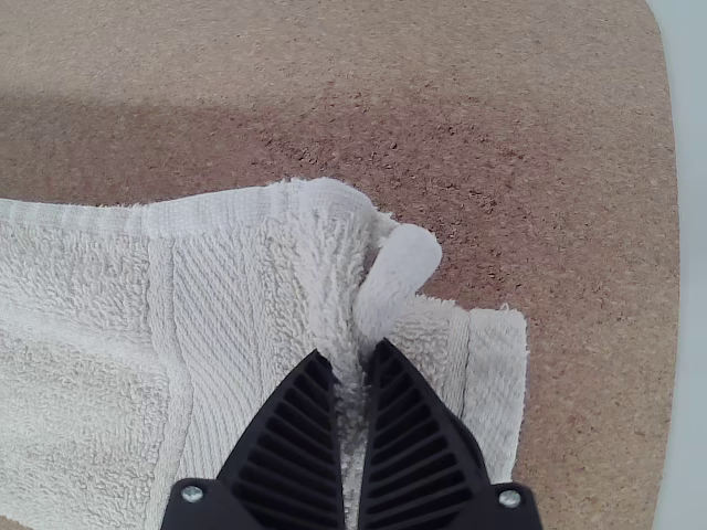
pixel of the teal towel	not in frame
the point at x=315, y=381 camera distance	138 millimeters
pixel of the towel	x=215, y=299
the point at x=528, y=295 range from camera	164 millimeters
